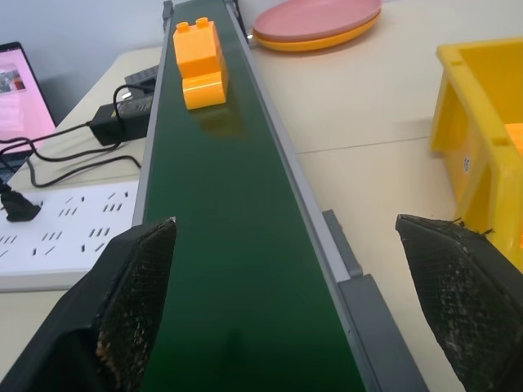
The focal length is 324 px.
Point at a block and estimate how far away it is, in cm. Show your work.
Pixel: (200, 64)
Opposite edges: (192, 24), (209, 105)
Size in the image = √((209 − 192)² + (105 − 24)²) = 83 px
Actual size ≈ 7.0 cm
Distance = focal length × actual size / size in the image = 324 × 7.0 / 83 = 27.3 cm
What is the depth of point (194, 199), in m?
0.18
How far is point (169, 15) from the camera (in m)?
0.53
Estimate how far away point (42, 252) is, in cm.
24.9
